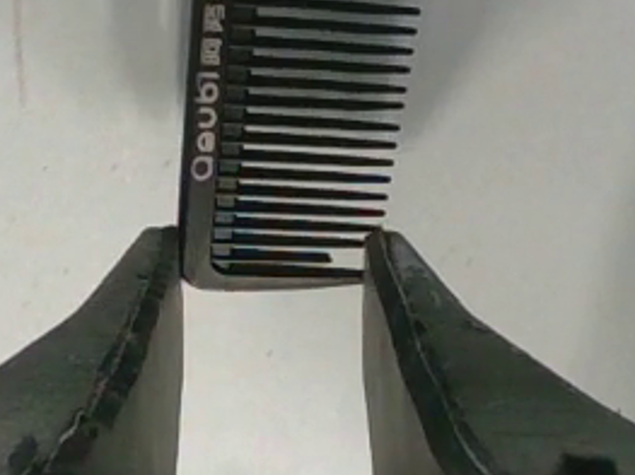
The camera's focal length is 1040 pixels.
Comparing the spot at (27, 473) with the spot at (360, 124), the nearer to the camera is the spot at (27, 473).
The estimated depth of the spot at (134, 160) from the camera is 16 centimetres.
The camera is separated from the spot at (515, 121) by 15 centimetres.
